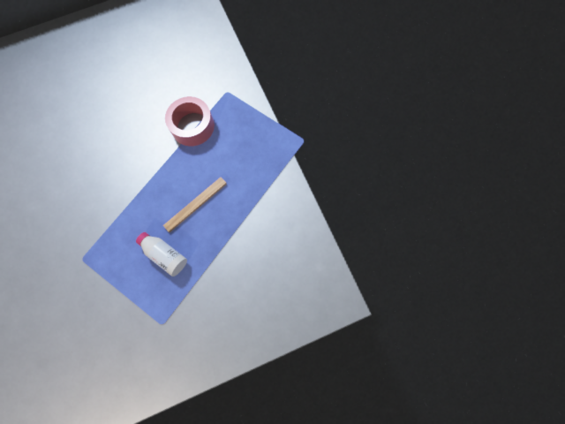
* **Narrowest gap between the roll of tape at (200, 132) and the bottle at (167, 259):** 9.2in
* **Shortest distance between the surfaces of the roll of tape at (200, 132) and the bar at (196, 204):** 4.2in
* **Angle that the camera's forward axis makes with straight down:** 16 deg
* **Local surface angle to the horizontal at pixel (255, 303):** 0 deg
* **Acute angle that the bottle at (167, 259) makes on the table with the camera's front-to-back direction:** 50 deg
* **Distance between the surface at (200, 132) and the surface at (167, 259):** 12.0in
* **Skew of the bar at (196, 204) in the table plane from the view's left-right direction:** 43 deg
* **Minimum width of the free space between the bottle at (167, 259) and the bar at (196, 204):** 0.9in
